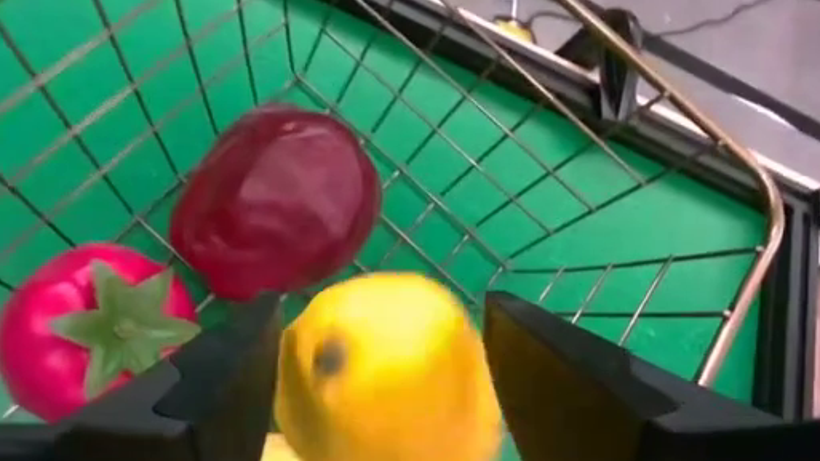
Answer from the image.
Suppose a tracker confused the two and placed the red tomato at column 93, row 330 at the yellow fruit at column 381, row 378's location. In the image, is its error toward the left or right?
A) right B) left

A) right

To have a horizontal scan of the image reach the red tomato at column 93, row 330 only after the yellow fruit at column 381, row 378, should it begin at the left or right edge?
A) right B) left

A) right

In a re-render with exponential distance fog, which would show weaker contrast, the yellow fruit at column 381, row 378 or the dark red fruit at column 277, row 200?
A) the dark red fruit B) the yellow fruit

A) the dark red fruit

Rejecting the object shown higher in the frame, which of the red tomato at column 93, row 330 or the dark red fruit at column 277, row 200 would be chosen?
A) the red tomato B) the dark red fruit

A) the red tomato

